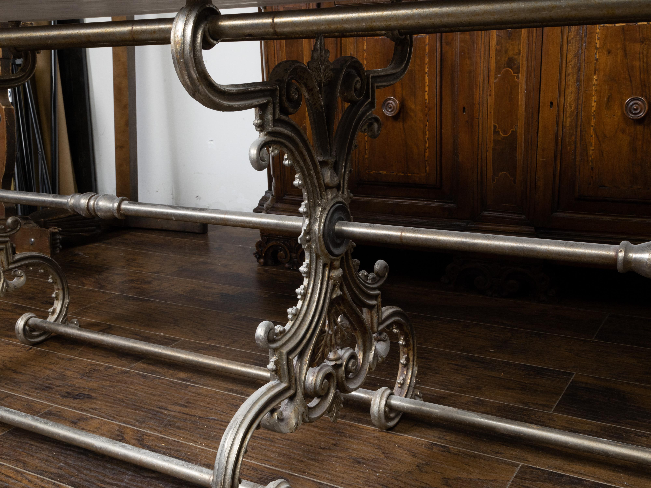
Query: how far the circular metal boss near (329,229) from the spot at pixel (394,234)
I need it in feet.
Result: About 0.3 feet.
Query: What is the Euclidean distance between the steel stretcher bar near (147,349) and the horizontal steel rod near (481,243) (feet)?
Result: About 2.4 feet.
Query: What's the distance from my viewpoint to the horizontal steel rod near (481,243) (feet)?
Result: About 4.2 feet.
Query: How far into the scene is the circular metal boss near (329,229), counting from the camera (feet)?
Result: About 4.5 feet.
